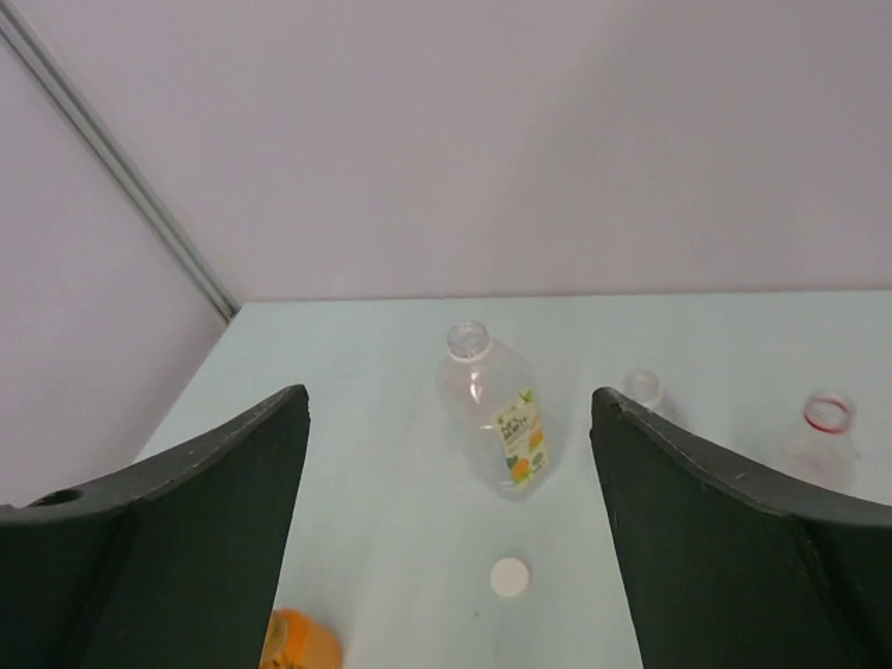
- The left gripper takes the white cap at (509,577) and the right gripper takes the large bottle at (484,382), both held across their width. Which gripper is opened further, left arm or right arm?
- Right arm.
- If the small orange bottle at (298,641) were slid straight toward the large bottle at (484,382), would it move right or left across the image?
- Right.
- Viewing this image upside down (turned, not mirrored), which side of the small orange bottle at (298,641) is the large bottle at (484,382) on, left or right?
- Left.
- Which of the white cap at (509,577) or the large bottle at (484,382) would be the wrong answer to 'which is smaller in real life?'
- The large bottle.
